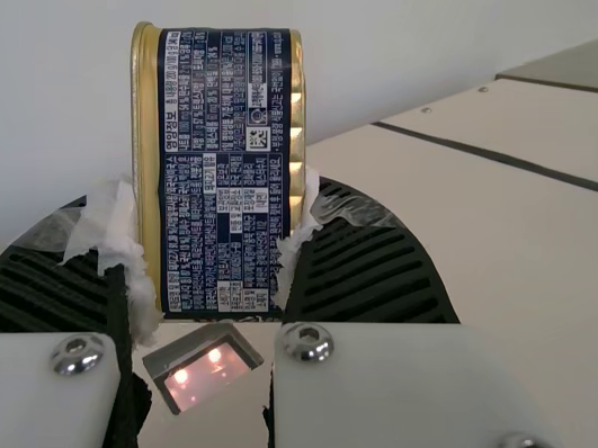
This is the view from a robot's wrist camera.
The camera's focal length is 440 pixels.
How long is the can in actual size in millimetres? ~74 millimetres
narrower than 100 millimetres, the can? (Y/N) Y
